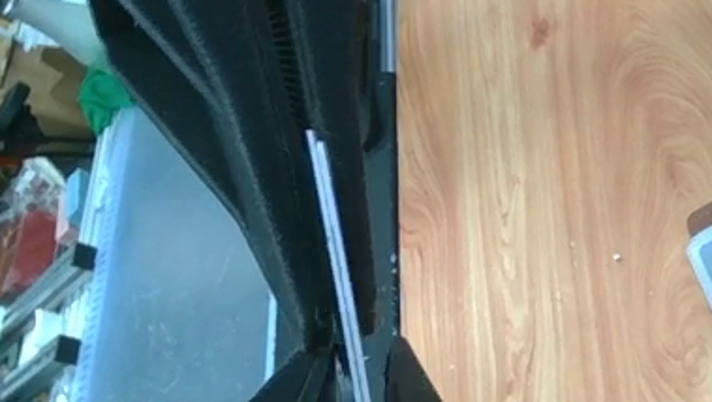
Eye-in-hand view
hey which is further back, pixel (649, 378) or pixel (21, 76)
Pixel (21, 76).
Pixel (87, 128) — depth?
About 3556 mm.
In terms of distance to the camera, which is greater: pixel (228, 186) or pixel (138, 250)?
Pixel (138, 250).
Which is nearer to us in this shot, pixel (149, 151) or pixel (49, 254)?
Pixel (149, 151).
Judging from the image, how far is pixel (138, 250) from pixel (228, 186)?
About 688 mm.
